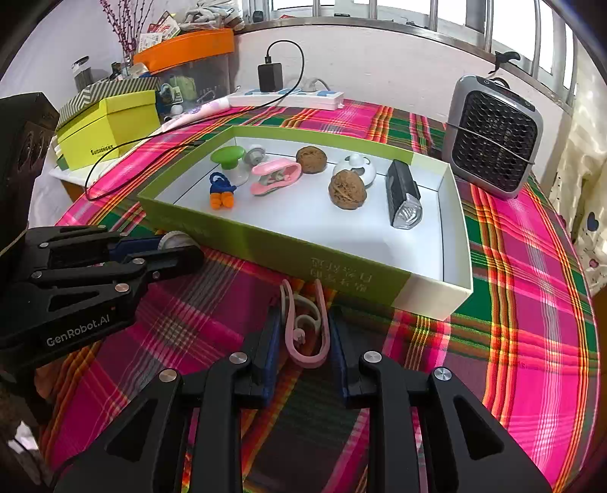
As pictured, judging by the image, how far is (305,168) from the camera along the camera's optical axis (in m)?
0.21

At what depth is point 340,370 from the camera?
73mm

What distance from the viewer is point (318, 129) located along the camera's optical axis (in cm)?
29.7

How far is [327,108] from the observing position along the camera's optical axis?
0.37m

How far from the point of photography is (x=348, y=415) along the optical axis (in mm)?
93

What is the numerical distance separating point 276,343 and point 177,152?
315mm

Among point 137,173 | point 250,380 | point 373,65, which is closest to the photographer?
point 250,380

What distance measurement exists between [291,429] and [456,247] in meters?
0.15

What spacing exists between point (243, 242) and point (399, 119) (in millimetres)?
393

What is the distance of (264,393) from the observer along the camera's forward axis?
0.07m

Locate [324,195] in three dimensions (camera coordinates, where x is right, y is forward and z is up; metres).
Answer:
(0.019, 0.195, 0.050)

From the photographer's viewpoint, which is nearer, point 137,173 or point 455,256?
point 455,256

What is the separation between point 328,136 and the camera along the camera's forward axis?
206 mm

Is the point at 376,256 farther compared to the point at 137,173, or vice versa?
the point at 137,173

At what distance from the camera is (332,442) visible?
8.4 cm

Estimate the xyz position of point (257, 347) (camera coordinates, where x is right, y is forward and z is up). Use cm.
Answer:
(-1.7, 8.4, -3.6)

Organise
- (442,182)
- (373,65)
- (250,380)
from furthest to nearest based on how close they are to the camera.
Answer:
(373,65) → (442,182) → (250,380)

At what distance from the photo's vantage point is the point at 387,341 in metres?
0.12

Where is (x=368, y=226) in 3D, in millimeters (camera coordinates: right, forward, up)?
(51, 171, 21)

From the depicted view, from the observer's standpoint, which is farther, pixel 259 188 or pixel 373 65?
pixel 373 65

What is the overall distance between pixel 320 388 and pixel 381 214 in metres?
0.14

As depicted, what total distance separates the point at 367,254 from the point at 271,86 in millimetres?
429

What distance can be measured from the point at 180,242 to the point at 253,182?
0.330ft
